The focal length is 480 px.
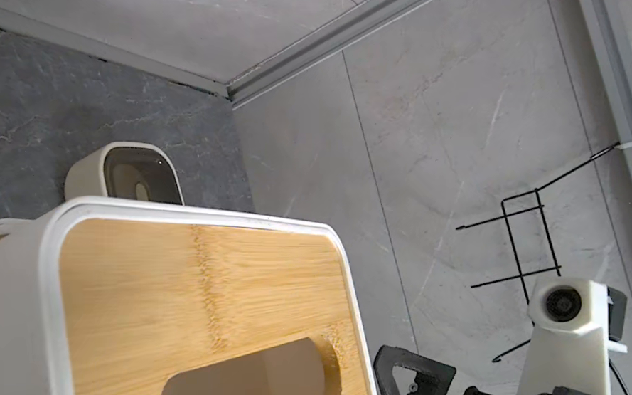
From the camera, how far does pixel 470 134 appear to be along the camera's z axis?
0.750 metres

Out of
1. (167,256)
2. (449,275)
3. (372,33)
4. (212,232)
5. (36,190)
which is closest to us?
(167,256)

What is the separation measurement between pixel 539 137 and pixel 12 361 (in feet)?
2.340

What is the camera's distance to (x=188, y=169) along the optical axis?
67.0 cm

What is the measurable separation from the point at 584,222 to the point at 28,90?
666 mm

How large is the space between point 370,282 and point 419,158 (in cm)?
18.7

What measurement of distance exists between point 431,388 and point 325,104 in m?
0.563

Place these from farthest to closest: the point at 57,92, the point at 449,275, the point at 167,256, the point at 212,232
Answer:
the point at 449,275, the point at 57,92, the point at 212,232, the point at 167,256

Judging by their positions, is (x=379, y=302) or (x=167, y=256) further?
(x=379, y=302)

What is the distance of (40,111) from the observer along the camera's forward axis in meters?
0.463

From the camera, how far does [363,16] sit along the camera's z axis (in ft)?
2.598

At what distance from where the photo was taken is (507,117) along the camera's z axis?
0.734 m

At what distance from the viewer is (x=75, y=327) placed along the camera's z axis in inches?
3.86

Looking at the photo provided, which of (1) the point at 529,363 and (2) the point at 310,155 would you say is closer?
(1) the point at 529,363

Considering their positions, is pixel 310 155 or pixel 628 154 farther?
pixel 310 155

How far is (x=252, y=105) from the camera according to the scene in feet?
2.921

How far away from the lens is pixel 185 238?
0.478 feet

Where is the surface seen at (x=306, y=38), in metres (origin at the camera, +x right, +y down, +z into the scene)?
(-0.028, -0.229, 0.815)

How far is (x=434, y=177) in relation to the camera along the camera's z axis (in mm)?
766

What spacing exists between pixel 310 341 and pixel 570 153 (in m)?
0.593

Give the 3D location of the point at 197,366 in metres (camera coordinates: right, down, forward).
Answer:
(-0.034, 0.046, 0.133)

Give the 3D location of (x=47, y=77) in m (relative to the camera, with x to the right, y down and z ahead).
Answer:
(-0.291, -0.125, 0.486)

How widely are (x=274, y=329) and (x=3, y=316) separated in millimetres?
100
